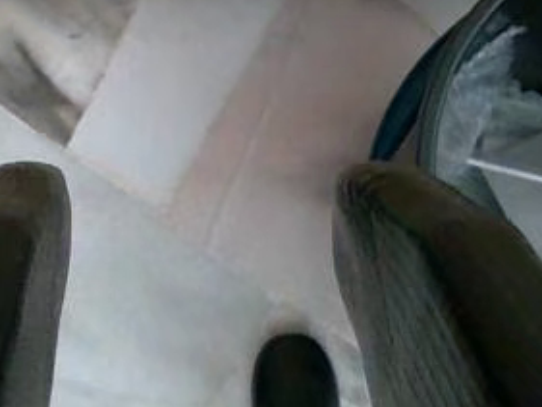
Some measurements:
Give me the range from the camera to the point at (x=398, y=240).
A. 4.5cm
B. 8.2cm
B.
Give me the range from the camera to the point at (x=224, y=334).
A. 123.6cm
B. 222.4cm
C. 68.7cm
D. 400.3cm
C.
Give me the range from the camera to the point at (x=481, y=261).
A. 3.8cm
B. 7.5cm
B.
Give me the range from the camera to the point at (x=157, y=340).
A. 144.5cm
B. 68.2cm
B.
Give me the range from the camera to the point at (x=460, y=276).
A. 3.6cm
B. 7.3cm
B.
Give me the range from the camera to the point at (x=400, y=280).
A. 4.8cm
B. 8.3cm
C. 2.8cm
B.
